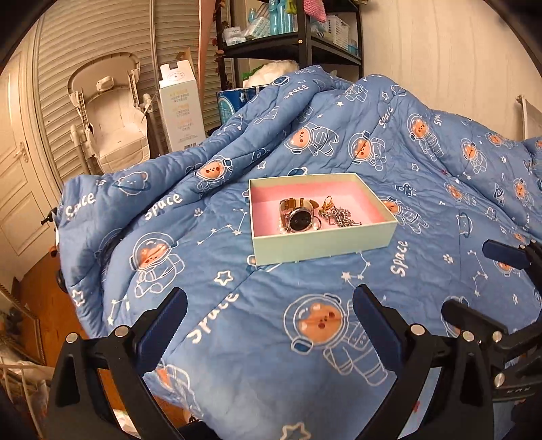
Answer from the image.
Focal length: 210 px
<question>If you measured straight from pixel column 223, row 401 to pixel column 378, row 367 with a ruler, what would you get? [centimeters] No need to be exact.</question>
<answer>15 centimeters.</answer>
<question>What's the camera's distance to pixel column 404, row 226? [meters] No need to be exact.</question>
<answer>0.30 meters.</answer>
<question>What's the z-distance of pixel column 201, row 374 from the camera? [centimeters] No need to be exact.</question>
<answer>15 centimeters.</answer>
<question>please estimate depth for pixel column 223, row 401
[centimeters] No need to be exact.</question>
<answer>13 centimeters.</answer>
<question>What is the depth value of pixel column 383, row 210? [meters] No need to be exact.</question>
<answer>0.28 meters.</answer>
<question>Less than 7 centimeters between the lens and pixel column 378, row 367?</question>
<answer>No.</answer>
